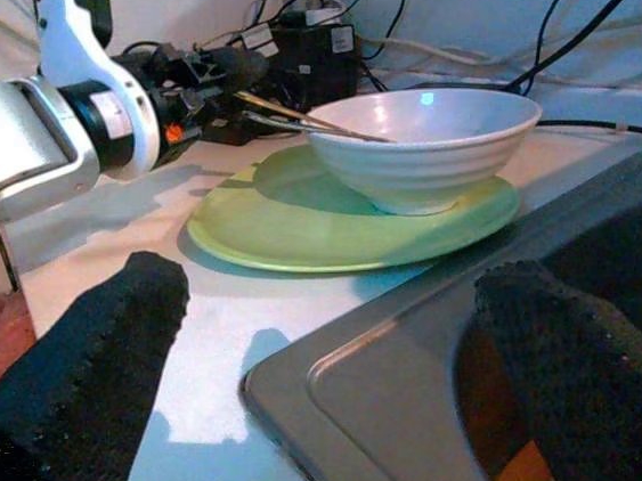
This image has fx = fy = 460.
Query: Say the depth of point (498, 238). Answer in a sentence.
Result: The estimated depth of point (498, 238) from the camera is 0.286 metres.
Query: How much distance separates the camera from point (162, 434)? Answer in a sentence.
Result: The distance between the camera and point (162, 434) comes out to 0.178 metres.
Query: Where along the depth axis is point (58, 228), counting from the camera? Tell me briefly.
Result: The image puts point (58, 228) at a depth of 0.372 metres.
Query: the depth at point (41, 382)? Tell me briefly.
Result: Point (41, 382) appears at a camera distance of 0.060 metres.
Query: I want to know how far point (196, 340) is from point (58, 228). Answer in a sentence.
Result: Measured point to point, point (196, 340) and point (58, 228) are 0.222 metres apart.
